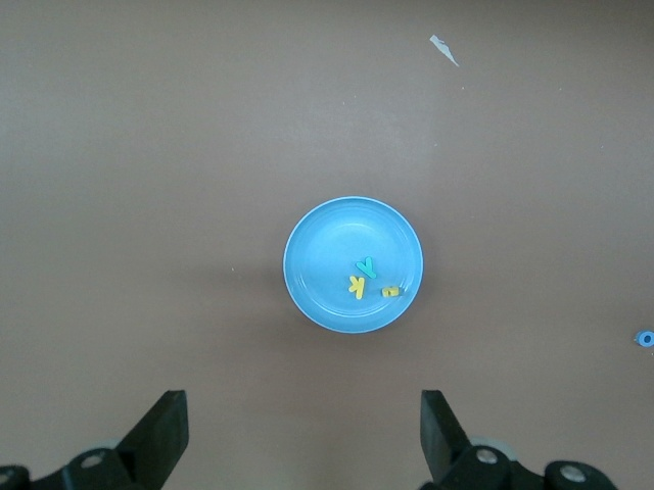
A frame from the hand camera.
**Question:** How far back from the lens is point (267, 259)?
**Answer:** 589 mm from the camera.

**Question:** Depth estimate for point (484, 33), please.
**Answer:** The depth is 536 mm.

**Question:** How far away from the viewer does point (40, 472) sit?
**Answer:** Maybe 649 mm.

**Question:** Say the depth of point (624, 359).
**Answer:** Roughly 597 mm.

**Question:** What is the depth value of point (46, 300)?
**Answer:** I'd estimate 607 mm.

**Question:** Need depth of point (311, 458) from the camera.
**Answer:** About 634 mm from the camera.

